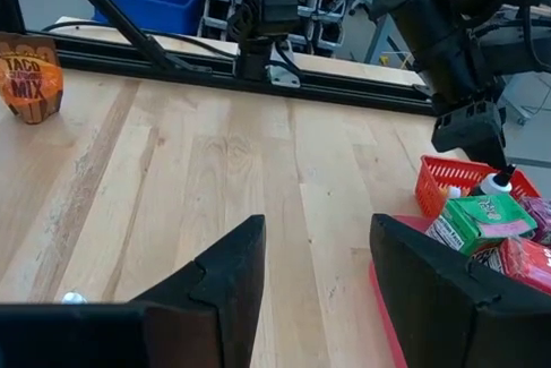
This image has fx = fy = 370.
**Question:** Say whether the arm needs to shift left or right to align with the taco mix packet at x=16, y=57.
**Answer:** left

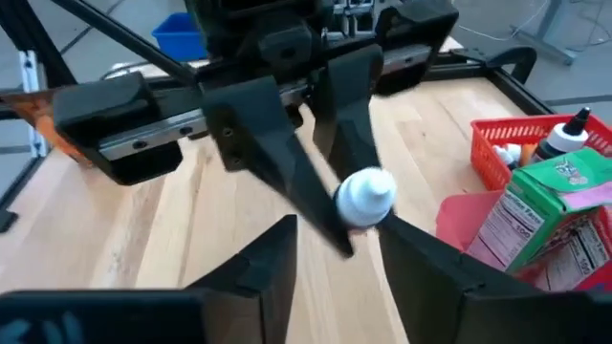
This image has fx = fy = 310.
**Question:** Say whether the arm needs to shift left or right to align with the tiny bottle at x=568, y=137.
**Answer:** right

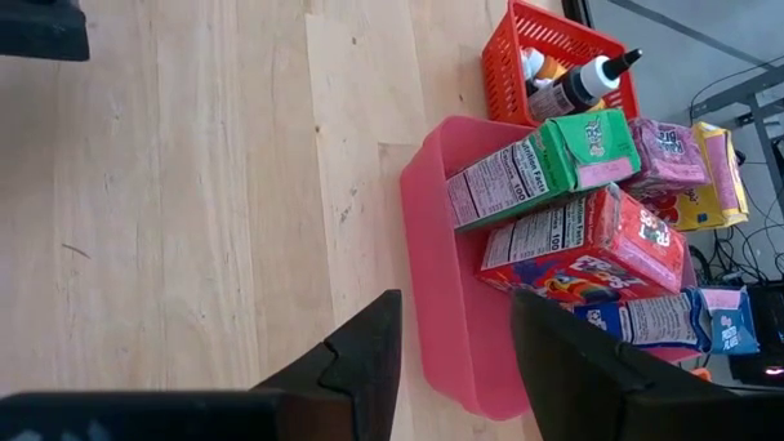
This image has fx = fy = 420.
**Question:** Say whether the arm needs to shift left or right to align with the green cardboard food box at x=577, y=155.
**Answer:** right

